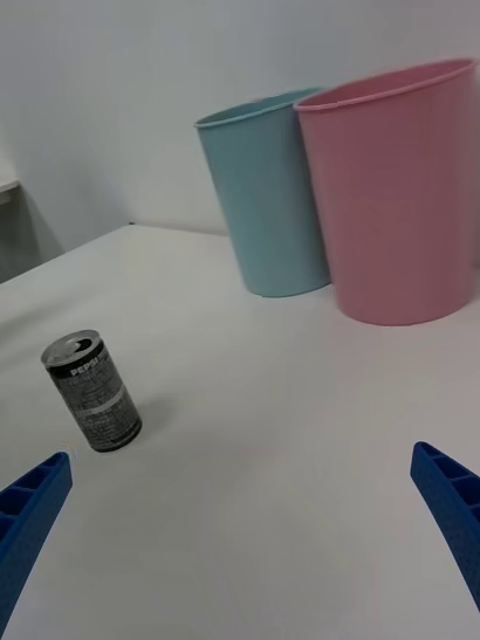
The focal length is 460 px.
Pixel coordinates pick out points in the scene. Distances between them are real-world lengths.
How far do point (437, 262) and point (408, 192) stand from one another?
0.078 m

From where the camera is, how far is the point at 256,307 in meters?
0.596

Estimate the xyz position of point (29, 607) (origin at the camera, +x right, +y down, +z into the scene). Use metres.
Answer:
(-0.140, 0.192, 0.298)

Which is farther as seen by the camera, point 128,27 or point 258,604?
point 128,27

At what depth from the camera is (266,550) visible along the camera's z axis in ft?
0.963

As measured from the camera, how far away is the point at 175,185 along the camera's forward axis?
0.937 metres

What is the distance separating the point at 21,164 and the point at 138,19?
3.144 feet

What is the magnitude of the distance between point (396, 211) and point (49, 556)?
1.322ft

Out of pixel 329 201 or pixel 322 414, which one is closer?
pixel 322 414

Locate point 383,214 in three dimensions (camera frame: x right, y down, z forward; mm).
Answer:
(132, -97, 426)

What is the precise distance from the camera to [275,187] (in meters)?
0.528

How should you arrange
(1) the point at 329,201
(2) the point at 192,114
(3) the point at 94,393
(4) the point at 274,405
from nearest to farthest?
(3) the point at 94,393 → (4) the point at 274,405 → (1) the point at 329,201 → (2) the point at 192,114

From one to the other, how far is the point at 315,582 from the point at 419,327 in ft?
0.938

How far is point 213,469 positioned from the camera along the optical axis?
1.205 ft

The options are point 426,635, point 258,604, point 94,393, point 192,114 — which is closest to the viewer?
point 426,635

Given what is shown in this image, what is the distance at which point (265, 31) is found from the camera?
60.0 cm

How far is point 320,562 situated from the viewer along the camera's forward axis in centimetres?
27.8

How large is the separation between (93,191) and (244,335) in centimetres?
88.2

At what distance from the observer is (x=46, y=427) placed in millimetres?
478

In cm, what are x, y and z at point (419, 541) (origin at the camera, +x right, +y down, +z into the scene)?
(10.9, 13.4, 27.4)

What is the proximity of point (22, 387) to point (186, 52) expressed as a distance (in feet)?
1.835

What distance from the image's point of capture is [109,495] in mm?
370

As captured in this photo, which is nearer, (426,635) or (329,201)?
(426,635)
